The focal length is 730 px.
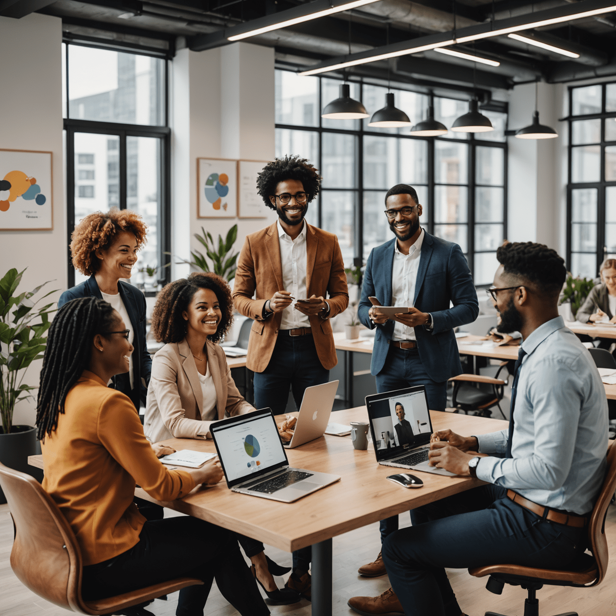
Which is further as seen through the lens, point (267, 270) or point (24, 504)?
point (267, 270)

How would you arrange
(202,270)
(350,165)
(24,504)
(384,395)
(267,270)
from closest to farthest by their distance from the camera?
(24,504) < (384,395) < (267,270) < (202,270) < (350,165)

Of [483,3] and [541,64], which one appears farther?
[541,64]

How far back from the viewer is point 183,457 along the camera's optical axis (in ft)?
8.29

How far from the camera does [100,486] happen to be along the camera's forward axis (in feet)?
6.74

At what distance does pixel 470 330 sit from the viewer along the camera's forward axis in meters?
7.44

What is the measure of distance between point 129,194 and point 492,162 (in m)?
6.10

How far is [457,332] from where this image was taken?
6686 mm

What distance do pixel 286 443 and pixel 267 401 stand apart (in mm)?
626

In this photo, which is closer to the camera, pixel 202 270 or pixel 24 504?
pixel 24 504

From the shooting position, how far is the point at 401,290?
359cm

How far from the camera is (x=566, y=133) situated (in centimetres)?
1076

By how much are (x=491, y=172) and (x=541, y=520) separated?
953cm

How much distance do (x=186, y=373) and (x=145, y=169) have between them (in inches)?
188

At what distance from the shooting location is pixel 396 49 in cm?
618

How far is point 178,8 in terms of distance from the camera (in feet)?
20.5

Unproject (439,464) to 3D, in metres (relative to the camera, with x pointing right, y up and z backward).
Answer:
(0.43, -0.51, -2.36)

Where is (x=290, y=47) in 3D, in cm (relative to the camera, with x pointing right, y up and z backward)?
(-19, 281, -784)

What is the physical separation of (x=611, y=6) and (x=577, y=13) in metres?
0.23

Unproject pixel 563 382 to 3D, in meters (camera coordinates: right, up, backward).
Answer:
(0.72, -0.21, -2.04)

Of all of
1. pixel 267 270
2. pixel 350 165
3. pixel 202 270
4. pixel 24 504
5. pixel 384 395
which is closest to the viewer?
pixel 24 504

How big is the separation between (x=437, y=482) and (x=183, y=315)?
1245 mm

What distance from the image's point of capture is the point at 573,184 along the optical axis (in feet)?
35.4
